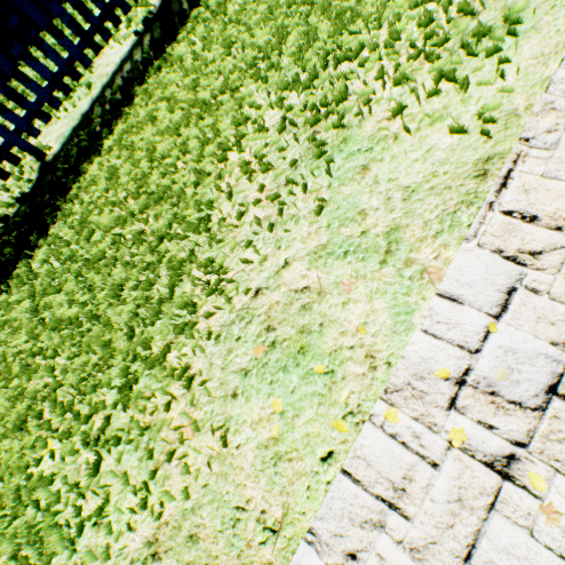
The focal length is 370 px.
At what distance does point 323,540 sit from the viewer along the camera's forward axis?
1762 mm

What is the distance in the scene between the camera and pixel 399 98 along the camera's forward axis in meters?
2.51

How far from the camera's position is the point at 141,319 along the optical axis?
2828 millimetres

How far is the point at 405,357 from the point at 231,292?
1277 mm

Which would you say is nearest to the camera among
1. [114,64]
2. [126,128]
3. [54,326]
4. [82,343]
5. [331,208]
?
[331,208]

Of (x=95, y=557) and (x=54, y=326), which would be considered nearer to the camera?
(x=95, y=557)

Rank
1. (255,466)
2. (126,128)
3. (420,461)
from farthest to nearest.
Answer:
(126,128) → (255,466) → (420,461)

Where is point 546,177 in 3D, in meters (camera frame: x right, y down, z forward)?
(1.40, -0.55, 1.82)

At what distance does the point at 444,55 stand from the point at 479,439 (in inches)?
97.0

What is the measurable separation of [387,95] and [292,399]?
7.17 ft

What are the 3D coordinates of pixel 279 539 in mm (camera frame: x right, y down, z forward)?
(-7, 1328, 1916)

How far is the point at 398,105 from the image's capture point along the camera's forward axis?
241cm

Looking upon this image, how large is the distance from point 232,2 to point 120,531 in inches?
186

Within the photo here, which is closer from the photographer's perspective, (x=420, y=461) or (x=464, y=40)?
(x=420, y=461)

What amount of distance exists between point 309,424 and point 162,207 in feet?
7.25

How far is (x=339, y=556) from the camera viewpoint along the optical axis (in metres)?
1.71

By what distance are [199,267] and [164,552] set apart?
179 centimetres

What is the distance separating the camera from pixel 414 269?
205 centimetres

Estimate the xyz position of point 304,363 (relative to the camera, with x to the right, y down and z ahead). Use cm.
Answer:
(14, 48, 218)

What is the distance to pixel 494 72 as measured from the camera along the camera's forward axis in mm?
2231

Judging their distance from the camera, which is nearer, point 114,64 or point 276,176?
point 276,176

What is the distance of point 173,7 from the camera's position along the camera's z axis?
4.52 meters

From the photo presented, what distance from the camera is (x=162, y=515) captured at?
2278 millimetres
